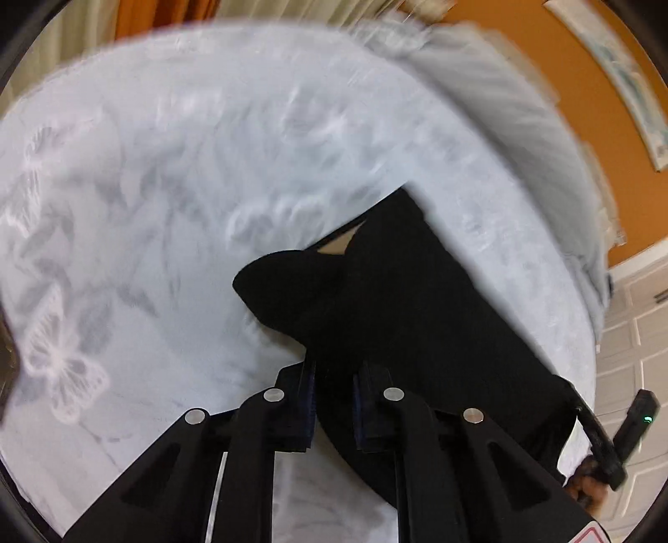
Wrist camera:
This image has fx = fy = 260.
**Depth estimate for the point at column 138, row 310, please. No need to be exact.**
109 mm

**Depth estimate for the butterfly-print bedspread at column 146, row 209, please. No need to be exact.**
126 mm

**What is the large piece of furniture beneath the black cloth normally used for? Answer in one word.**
Sleeping

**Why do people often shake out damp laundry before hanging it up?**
Shaking it out loosens creases and helps it dry with fewer wrinkles.

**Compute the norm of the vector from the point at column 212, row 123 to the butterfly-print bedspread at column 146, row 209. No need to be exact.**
98 mm

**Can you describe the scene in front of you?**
My gripper is over a bed with a pale cover patterned with butterflies and leaves, and a piece of black fabric is lying at the jaws. Pillows rest at the far side of the bed near an orange wall. A white panelled door is on the right, where a hand is also holding a dark device.

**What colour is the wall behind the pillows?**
Orange

